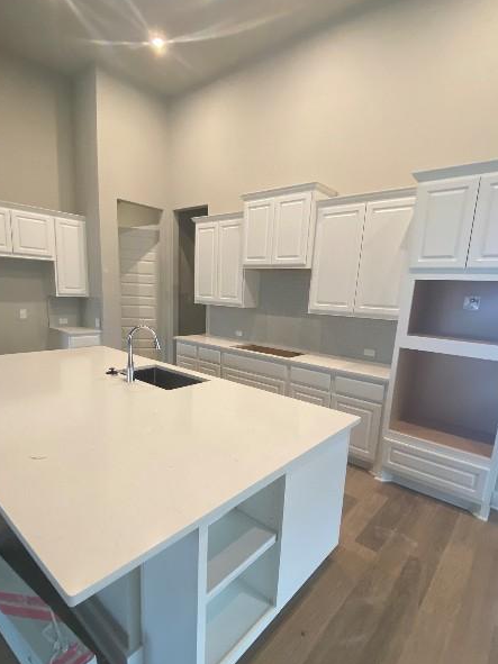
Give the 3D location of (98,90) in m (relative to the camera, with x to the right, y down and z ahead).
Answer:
(-1.68, -2.65, 4.14)

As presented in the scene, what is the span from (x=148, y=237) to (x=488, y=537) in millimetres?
4897

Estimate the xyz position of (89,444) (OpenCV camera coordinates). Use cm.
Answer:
(-56, 40, 120)

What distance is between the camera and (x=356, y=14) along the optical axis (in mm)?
3254

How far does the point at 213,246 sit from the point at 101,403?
2.80m

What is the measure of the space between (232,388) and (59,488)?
114cm

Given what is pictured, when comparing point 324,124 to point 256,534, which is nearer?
point 256,534

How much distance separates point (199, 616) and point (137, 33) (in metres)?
4.60

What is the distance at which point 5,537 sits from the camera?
69.1 inches

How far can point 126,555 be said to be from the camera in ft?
2.27

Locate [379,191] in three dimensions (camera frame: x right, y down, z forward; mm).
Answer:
(999, -1065, 2880)

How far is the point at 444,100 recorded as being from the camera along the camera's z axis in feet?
9.35

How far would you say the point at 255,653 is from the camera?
1273mm

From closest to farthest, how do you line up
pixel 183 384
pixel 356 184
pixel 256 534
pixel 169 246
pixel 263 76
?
pixel 256 534, pixel 183 384, pixel 356 184, pixel 263 76, pixel 169 246

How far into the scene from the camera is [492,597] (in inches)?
64.3

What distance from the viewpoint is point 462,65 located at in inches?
109

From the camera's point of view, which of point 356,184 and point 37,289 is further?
point 37,289

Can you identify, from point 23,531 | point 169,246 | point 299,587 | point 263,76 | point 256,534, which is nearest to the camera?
point 23,531

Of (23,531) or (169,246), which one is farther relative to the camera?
(169,246)

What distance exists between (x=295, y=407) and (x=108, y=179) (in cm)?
388

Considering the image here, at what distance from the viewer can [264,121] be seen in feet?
12.9

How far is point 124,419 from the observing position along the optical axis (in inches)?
56.9

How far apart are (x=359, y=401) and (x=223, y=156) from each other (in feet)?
10.5
